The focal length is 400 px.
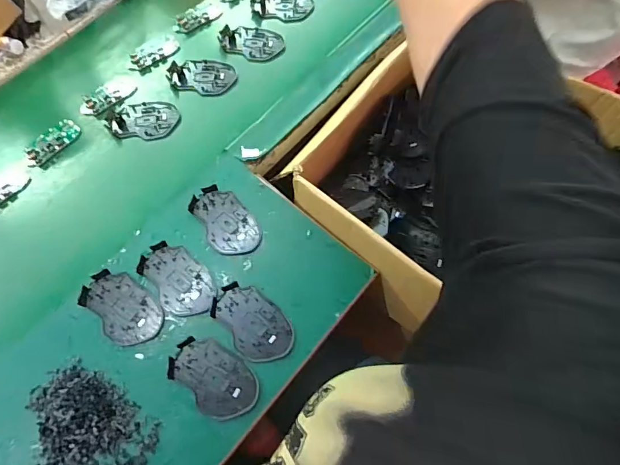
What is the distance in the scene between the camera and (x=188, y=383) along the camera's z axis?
1.602 feet

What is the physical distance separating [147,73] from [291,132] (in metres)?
0.29

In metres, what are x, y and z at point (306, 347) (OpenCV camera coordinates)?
(-0.006, 0.146, 0.511)

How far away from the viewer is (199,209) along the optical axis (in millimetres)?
581

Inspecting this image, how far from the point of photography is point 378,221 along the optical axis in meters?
0.62

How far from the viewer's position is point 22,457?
1.473ft

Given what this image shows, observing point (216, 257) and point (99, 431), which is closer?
point (99, 431)

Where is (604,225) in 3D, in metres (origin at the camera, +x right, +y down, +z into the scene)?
(0.136, -0.003, 0.197)

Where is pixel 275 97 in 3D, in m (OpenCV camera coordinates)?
(-0.059, -0.227, 0.672)

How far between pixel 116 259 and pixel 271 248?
0.22 meters

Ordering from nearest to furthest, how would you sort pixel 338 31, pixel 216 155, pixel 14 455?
pixel 14 455 < pixel 216 155 < pixel 338 31

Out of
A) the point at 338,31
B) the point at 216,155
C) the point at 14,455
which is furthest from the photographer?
the point at 338,31

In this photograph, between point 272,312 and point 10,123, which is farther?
point 10,123

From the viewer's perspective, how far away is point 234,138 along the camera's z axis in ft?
2.09

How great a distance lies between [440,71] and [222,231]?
0.39 meters

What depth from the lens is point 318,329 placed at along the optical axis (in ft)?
1.71

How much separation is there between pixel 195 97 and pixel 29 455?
558 millimetres

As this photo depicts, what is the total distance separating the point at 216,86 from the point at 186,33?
149mm

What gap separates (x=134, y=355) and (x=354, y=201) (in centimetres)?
38.2

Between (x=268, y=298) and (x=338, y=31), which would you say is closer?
(x=268, y=298)

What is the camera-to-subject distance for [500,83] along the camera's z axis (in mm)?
248

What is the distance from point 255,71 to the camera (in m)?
0.70

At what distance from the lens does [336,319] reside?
0.53m
